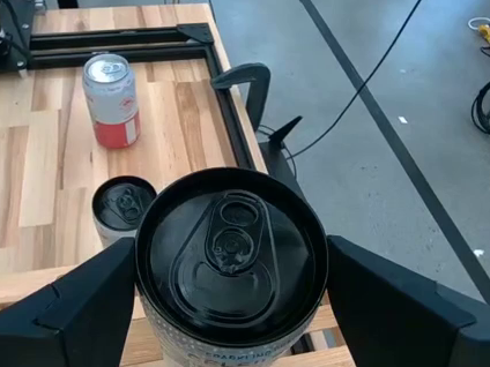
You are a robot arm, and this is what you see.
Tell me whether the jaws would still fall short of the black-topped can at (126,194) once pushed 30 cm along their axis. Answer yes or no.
no
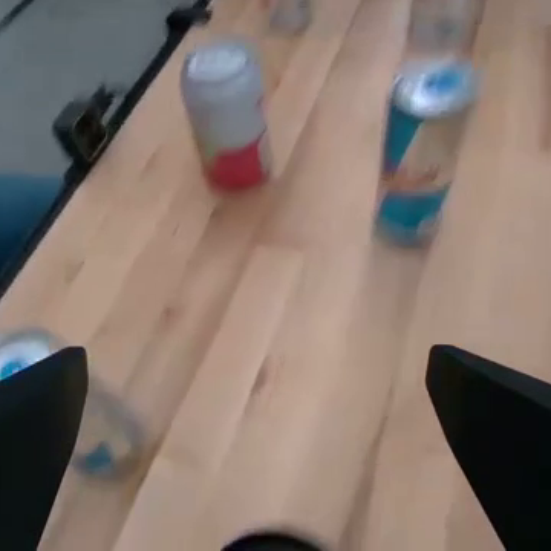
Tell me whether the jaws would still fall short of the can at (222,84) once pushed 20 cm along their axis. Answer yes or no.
yes
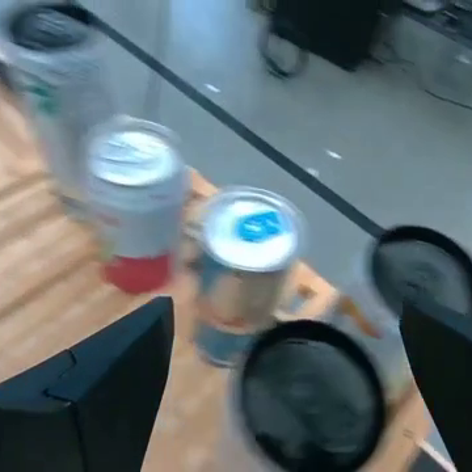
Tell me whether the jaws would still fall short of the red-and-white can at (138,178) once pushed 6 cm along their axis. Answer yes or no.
yes
